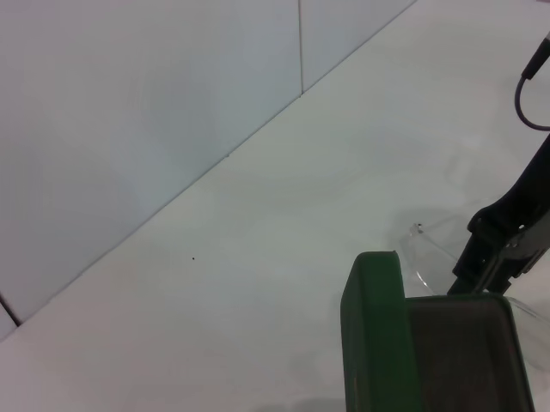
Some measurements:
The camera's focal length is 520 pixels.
### Estimate depth: the grey wall at (129,103). Give it in mm. Use a full sentence.
The estimated depth of the grey wall at (129,103) from the camera is 423 millimeters.

### Estimate depth: point (424,34). Give it in mm. Use a full sentence.
The estimated depth of point (424,34) from the camera is 721 millimeters.

### Estimate depth: point (44,13). Give it in mm. Use a full sentence.
The estimated depth of point (44,13) from the camera is 336 millimeters.

